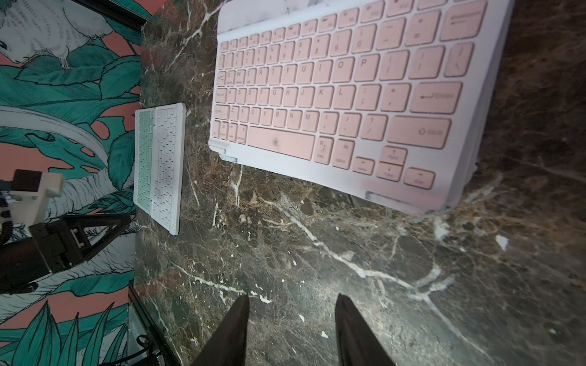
Query: Less than 20 cm between the lens and the spot at pixel 147,100?
Result: No
Query: So how far away from us is the spot at pixel 511,137 in this picture? Measure in cm.
Result: 12.2 cm
Query: How far from the camera would you say the spot at pixel 214,261 is? Measure in cm.
Result: 33.1 cm
Query: So how far away from us is the spot at pixel 121,258 in this picture? Measure in cm.
Result: 62.9 cm
